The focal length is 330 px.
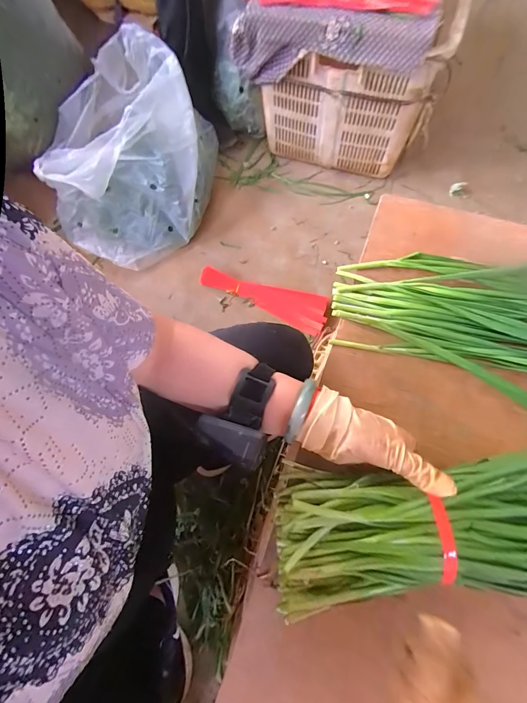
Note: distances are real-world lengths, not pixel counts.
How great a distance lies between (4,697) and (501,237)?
68.5cm

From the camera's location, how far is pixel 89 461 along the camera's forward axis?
0.227m

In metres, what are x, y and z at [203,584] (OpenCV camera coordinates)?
(-0.125, 0.479, 0.683)

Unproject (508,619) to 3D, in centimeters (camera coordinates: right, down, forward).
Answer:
(25.8, 28.2, 34.9)

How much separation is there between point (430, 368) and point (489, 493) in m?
0.164

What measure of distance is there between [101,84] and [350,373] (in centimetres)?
125.2

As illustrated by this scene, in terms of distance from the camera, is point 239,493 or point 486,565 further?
point 239,493

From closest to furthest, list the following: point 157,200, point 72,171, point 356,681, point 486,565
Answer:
point 486,565
point 356,681
point 72,171
point 157,200

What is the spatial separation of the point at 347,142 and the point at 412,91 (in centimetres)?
19.8

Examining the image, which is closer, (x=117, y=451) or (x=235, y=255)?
(x=117, y=451)

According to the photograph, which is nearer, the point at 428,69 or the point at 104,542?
the point at 104,542

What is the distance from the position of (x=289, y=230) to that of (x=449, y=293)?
24.46 inches

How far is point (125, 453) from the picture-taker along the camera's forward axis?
0.262 metres

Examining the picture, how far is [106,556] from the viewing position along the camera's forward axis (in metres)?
0.235

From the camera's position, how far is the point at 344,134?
90.8 cm

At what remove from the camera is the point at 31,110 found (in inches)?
39.82

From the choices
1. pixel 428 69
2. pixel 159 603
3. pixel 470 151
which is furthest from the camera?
pixel 470 151

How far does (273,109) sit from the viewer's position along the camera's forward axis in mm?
917

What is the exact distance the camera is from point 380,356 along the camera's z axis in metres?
0.442

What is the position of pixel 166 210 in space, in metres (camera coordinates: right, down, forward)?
(-0.272, -0.394, 0.930)

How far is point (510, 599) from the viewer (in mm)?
353

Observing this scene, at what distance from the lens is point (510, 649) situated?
0.341m

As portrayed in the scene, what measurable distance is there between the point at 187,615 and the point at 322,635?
0.459 metres
